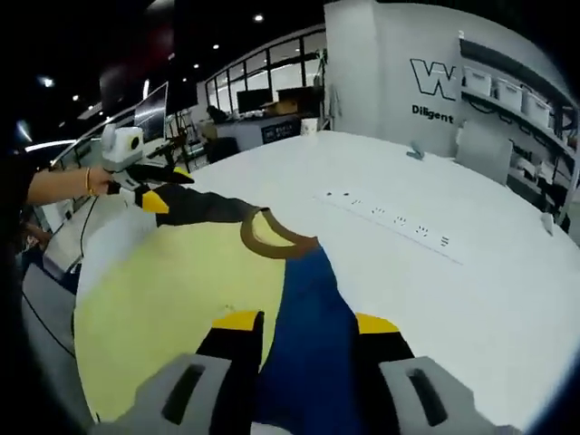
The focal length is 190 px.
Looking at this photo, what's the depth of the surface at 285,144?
72.8 cm.
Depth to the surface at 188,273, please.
22.7 cm.
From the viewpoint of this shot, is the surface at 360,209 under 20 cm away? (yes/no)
No.
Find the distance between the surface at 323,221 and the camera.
30.8 cm.
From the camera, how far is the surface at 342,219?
30.9 cm.
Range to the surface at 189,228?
30.7 cm.
